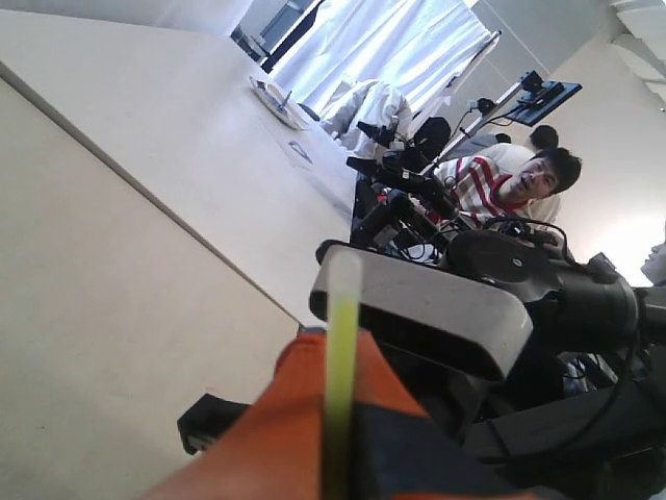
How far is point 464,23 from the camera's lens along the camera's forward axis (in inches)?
122.61

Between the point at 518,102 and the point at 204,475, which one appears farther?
the point at 518,102

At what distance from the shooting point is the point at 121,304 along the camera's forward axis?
0.52m

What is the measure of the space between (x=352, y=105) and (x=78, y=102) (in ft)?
6.32

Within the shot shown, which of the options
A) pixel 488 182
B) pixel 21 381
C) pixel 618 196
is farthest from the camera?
pixel 618 196

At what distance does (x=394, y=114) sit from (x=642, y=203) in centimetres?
299.4

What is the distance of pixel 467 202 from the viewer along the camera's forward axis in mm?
1872

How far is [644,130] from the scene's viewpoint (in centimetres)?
441.4

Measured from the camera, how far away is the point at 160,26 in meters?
1.43

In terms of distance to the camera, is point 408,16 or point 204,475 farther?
point 408,16

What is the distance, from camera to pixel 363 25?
299.6cm

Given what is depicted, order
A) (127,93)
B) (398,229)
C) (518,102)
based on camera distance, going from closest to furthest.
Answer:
(127,93) < (398,229) < (518,102)

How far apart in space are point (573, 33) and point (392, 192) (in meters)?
4.19

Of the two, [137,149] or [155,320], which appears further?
[137,149]

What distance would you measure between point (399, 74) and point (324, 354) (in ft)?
10.33

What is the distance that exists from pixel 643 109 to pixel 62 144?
4928mm

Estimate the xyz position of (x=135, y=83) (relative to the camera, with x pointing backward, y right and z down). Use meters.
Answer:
(-0.985, -0.374, -0.272)

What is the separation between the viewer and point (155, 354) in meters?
0.50

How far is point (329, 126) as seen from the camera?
2.51 m

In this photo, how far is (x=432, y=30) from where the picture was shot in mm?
3080

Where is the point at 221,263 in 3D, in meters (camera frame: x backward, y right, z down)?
(-0.723, -0.156, 0.052)

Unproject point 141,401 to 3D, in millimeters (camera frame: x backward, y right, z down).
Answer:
(-450, -166, 153)

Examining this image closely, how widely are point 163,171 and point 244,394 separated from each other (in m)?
0.40
